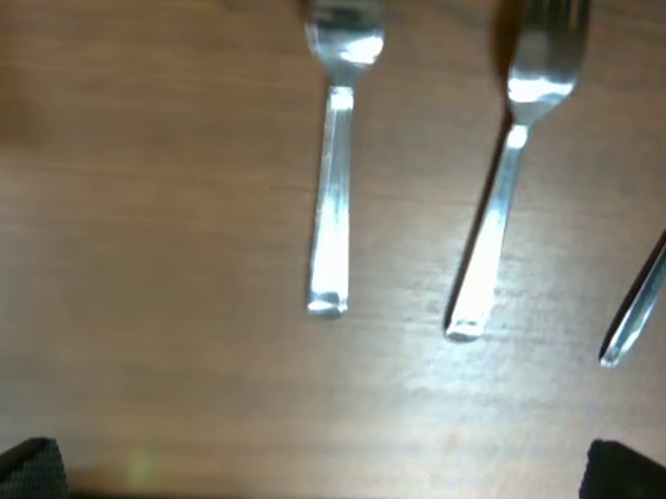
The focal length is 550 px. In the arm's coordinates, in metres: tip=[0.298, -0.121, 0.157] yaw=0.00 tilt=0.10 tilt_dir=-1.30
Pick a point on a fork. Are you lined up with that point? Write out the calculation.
Fork: pixel (551, 42)
Going straight down, the gripper lands at: (310, 157)
Gap right in the picture ~ 0.091 m
Gap up in the picture ~ 0.049 m
Picture right, in the arm's axes = (cos(yaw), sin(yaw)) = (cos(0.00), sin(0.00)) = (1.000, 0.000)
Picture up, in the arm's axes = (-sin(yaw), cos(yaw)) = (0.000, 1.000)
Move = gap right * picture right + gap up * picture up = 0.091 * (1.000, 0.000) + 0.049 * (0.000, 1.000) = (0.091, 0.049) m
New position = tip + move = (0.298, -0.121) + (0.091, 0.049) = (0.389, -0.072) m
Distance to move = sqrt(0.091**2 + 0.049**2) = 0.103 m
Lined up (within 0.02 m)? 0.103 >= 0.02, so no
